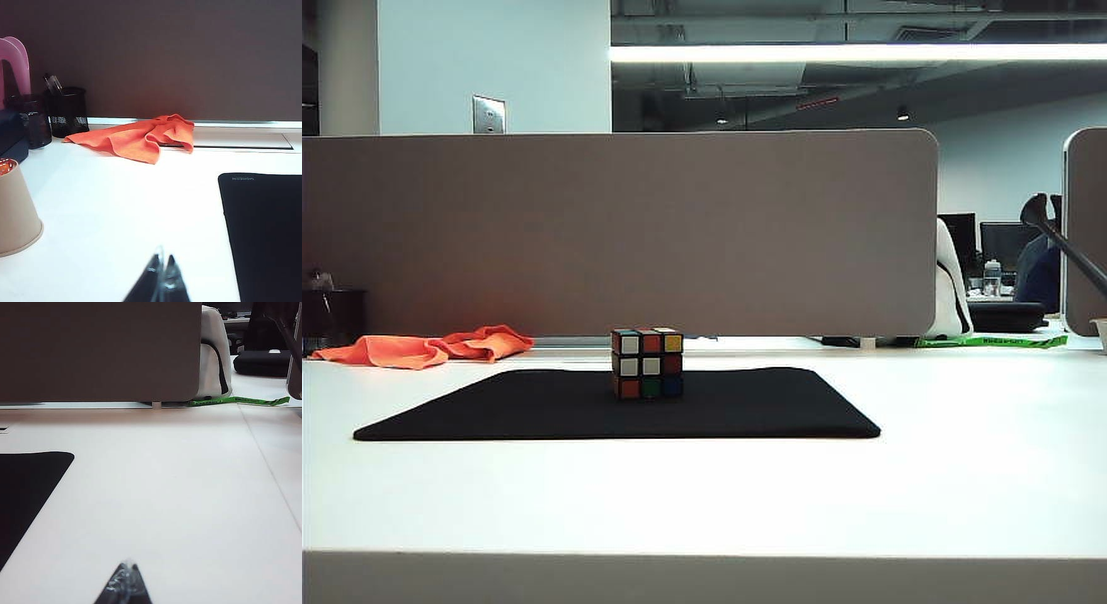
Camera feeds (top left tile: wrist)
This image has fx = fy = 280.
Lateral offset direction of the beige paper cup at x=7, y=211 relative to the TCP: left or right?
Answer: left
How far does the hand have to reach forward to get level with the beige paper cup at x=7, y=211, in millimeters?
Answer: 183
